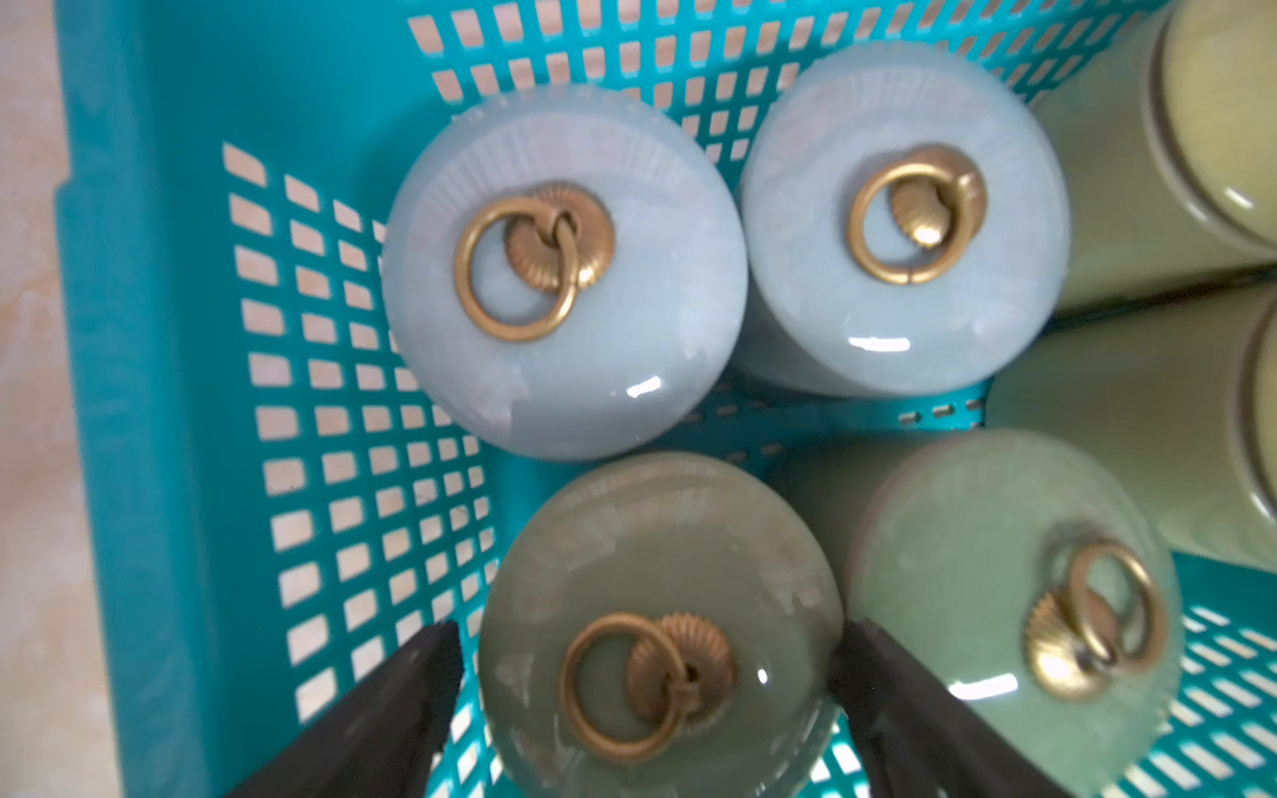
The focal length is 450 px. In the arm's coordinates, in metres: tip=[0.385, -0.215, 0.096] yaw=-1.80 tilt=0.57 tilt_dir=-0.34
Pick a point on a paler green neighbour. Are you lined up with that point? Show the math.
Paler green neighbour: pixel (1016, 608)
Going straight down, the gripper lands at: (644, 647)
Offset right in the image ≈ 0.079 m
Offset up in the image ≈ 0.007 m
Image right, in the arm's axes = (cos(yaw), sin(yaw)) = (cos(-1.80), sin(-1.80)) = (-0.227, -0.974)
Image up, in the arm's axes = (-sin(yaw), cos(yaw)) = (0.974, -0.227)
Move = offset right * image right + offset up * image up = 0.079 * (-0.227, -0.974) + 0.007 * (0.974, -0.227) = (-0.011, -0.079) m
Target = tip + move = (0.385, -0.215) + (-0.011, -0.079) = (0.374, -0.294) m
Length of the move = sqrt((-0.011)^2 + (-0.079)^2) = 0.080 m
Lined up (within 0.02 m)? 0.080 >= 0.02, so no
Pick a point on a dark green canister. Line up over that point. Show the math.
Dark green canister: pixel (656, 622)
Going straight down, the gripper lands at: (644, 647)
Offset right in the image ≈ 0.001 m
Offset up in the image ≈ 0.010 m
Image right, in the arm's axes = (cos(yaw), sin(yaw)) = (cos(-1.80), sin(-1.80)) = (-0.227, -0.974)
Image up, in the arm's axes = (-sin(yaw), cos(yaw)) = (0.974, -0.227)
Move = offset right * image right + offset up * image up = 0.001 * (-0.227, -0.974) + 0.010 * (0.974, -0.227) = (0.010, -0.003) m
Target = tip + move = (0.385, -0.215) + (0.010, -0.003) = (0.395, -0.218) m
Length of the move = sqrt(0.010^2 + (-0.003)^2) = 0.010 m
Lined up to begin with (within 0.02 m)? 0.010 < 0.02, so yes
